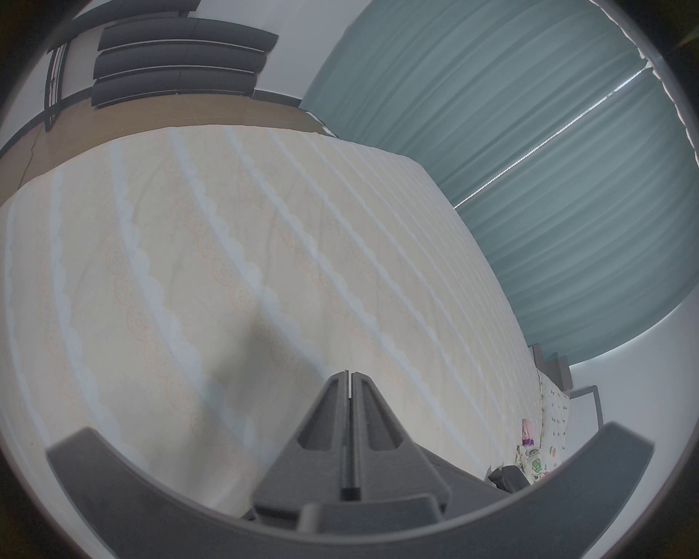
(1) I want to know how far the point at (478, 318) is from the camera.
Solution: 42 cm.
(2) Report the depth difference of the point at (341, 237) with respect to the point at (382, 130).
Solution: -99 cm.
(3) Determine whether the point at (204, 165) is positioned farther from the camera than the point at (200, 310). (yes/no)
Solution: Yes.
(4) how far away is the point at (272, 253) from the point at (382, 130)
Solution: 160 cm.
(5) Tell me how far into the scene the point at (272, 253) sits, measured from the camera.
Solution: 18 cm.
